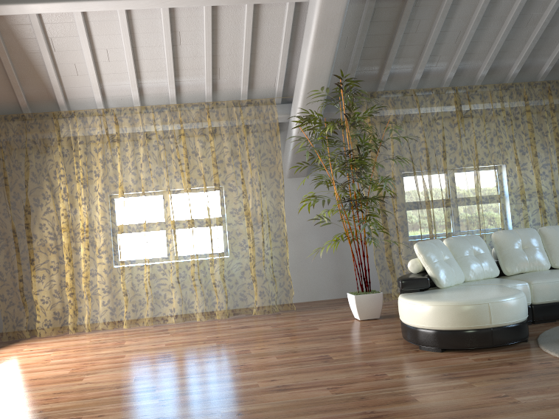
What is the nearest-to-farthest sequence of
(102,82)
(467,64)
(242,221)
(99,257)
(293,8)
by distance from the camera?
(293,8) < (102,82) < (467,64) < (242,221) < (99,257)

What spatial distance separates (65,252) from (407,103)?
12339 mm

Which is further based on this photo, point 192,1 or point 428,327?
point 192,1

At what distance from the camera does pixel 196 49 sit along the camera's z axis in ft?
23.3

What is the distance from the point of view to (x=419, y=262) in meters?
5.65

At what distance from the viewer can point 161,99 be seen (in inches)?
307

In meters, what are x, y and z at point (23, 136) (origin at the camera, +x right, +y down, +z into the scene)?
(-6.29, -1.78, 15.85)

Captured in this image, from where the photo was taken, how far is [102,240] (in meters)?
15.2

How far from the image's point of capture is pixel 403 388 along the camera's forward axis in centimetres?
394

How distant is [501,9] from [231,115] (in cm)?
795

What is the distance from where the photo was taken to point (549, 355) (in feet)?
14.7

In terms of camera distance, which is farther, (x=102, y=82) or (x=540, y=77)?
(x=540, y=77)

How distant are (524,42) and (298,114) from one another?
2.88 meters

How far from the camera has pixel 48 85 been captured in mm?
7269

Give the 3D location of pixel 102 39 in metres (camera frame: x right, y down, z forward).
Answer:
(-1.86, -1.78, 6.77)

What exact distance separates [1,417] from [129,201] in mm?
11611

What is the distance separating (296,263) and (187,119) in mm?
7013

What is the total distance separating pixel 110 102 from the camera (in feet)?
25.2

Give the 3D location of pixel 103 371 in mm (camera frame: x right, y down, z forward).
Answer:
(-1389, 1277, 5175)

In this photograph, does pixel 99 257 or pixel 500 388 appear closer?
pixel 500 388

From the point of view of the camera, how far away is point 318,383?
4.21 meters

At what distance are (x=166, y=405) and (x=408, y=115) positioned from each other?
10471 mm

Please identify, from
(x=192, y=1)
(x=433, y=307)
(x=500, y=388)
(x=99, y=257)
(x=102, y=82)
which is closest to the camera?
(x=500, y=388)
